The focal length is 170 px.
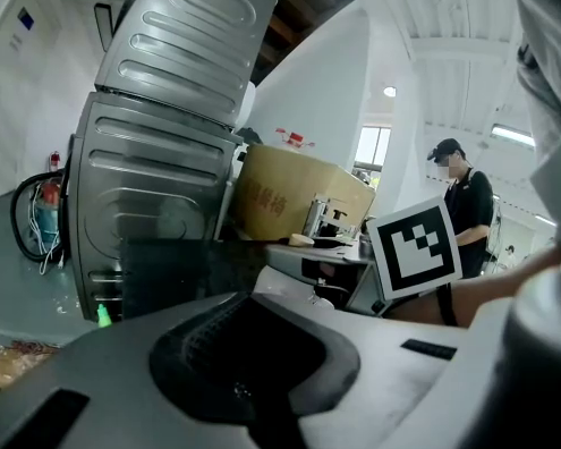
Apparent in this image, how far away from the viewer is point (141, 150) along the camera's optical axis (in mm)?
356

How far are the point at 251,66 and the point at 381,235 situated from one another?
27.18 inches

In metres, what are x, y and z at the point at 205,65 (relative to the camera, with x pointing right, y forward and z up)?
(-0.212, 0.369, 0.495)

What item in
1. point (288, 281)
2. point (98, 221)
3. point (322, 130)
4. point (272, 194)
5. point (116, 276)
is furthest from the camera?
point (322, 130)

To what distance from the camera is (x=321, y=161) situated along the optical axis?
0.60 metres

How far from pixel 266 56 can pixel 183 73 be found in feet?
4.80

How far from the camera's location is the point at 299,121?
131.1 cm

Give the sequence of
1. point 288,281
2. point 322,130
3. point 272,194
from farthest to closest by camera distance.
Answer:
point 322,130
point 272,194
point 288,281

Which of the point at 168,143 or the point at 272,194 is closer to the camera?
the point at 168,143

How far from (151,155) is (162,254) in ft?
1.11

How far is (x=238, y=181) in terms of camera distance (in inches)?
36.89

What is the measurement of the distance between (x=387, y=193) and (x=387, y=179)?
0.14 meters

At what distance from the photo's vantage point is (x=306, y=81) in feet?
4.07

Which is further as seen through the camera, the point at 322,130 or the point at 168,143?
the point at 322,130

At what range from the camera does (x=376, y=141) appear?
5.06 m

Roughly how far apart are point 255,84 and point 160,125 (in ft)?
5.53

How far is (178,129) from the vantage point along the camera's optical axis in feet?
1.33

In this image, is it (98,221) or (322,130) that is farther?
(322,130)

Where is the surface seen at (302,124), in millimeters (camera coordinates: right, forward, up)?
(200, 1293, 821)

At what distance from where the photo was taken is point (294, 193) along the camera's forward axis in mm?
662

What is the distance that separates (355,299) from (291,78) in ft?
6.22

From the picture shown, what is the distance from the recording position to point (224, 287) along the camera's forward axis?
0.760 feet

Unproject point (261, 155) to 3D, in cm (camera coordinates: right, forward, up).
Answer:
(-8.9, 80.3, 33.9)
